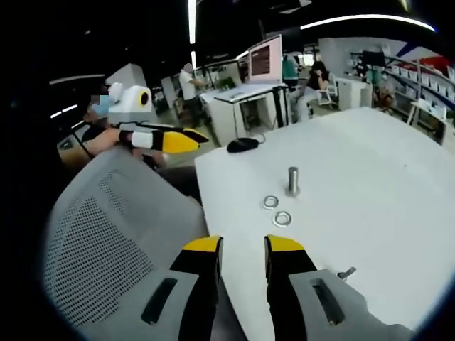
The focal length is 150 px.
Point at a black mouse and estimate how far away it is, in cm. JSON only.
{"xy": [240, 145], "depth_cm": 51.3}
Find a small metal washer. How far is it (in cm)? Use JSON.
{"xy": [281, 214], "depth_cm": 28.1}
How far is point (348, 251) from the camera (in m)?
0.174
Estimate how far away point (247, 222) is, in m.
0.286
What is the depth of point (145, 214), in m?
0.192
